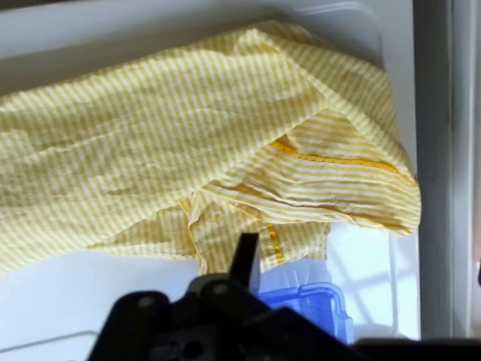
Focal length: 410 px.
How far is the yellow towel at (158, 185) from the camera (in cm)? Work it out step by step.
True span ≈ 21.7 cm
Opposite edges: (126, 63), (177, 257)
Span in pixels = √((177 - 126)² + (257 - 63)²) = 201 px
Depth = focal length · true span / span in pixels = 410 · 21.7 / 201 = 44.3 cm
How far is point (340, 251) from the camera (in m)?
0.534
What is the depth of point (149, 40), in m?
0.404
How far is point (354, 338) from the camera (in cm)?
59.3
